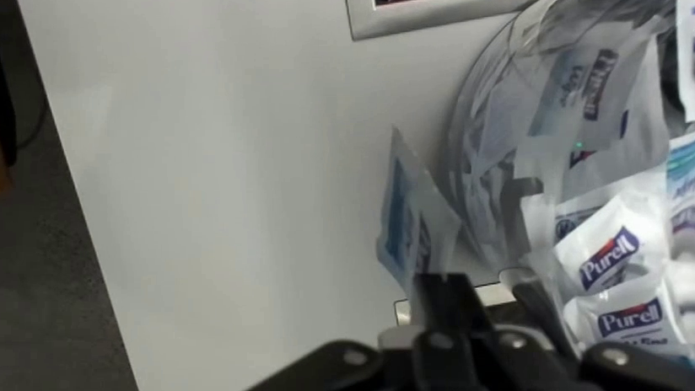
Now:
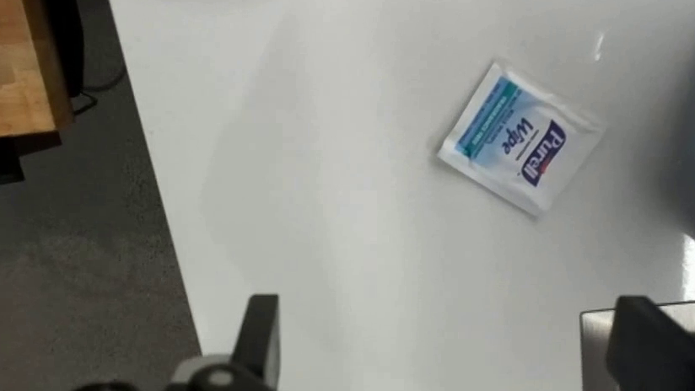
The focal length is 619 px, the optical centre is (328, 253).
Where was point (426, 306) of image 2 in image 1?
[290, 305]
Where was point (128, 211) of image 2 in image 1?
[46, 261]
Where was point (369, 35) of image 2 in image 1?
[233, 123]
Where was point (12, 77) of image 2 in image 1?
out of view
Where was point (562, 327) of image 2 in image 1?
[385, 319]
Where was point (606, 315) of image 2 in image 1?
[408, 301]
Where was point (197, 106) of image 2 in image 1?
[117, 174]
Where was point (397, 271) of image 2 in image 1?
[267, 282]
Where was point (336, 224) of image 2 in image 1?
[221, 251]
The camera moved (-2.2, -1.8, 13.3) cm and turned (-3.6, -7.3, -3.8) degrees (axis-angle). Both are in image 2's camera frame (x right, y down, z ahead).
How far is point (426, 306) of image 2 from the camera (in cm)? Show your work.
Match in image 1: (290, 305)
Lens distortion: small
With the camera's turn undone = (290, 305) rotated by (3.6, 7.3, 3.8) degrees = (367, 266)
Parallax in x = 367 - 426 = -59 px
Pixels from centre = 367 - 328 = 39 px
Depth = (focal length * move right - pixels from centre * move ahead) / parallax = (619 * (-2.2) - 39 * 13.3) / (-59) = (-1361.8 - 518.7) / (-59) = -1880.5 / (-59) = 31.9 cm
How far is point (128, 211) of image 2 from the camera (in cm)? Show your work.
Match in image 1: (46, 261)
Lens distortion: small
With the camera's turn undone = (46, 261) rotated by (3.6, 7.3, 3.8) degrees = (137, 207)
Parallax in x = 137 - 128 = 9 px, too small to triangulate
Estimated depth ≈ 128.0 cm
